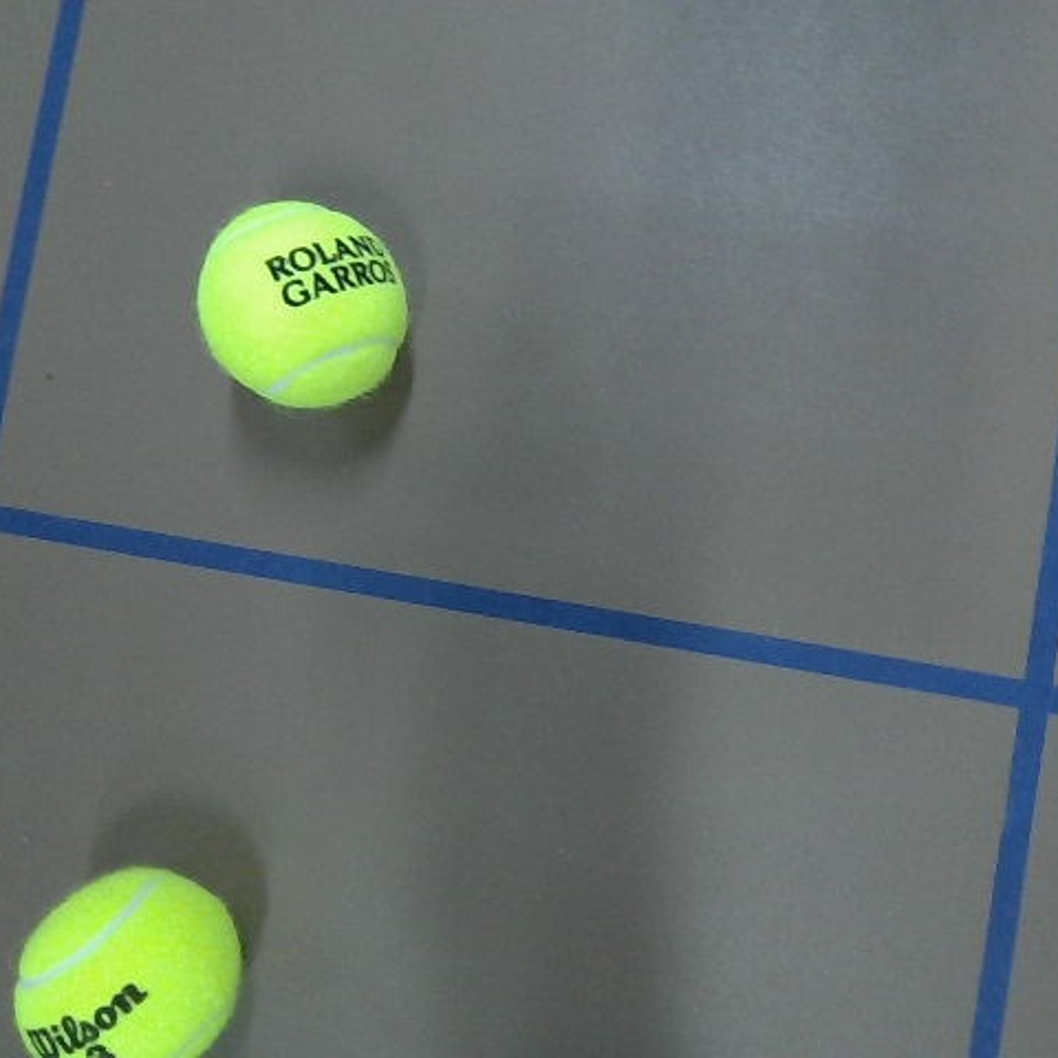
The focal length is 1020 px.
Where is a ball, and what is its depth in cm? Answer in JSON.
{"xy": [303, 303], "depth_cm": 32.0}
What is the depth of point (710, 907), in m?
0.364
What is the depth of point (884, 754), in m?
0.363
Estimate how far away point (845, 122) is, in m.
0.374
